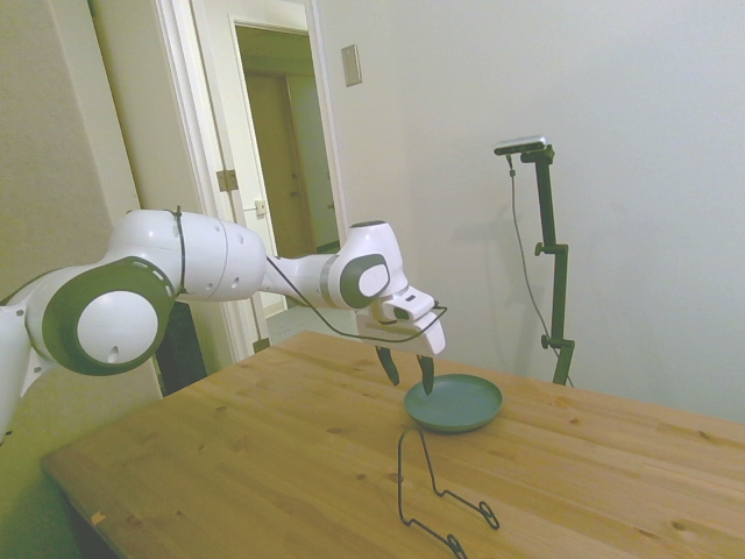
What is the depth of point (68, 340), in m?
0.399
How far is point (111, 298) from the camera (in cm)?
41.7
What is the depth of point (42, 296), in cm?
43.7
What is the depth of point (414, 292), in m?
0.840
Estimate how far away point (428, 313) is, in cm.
81.9
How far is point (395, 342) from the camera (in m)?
0.878
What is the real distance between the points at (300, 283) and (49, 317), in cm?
41.8
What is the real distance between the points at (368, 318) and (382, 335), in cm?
4.4
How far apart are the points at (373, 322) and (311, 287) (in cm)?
18.0
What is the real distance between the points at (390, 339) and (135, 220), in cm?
51.3
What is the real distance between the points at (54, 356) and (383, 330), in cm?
56.4
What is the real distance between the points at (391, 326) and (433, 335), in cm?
9.4
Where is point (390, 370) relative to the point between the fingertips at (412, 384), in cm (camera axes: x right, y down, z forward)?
-4.4, -2.5, 1.4
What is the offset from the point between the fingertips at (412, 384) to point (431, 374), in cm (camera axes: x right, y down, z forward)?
3.2, -3.1, -4.6
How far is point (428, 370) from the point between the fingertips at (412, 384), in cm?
7.2
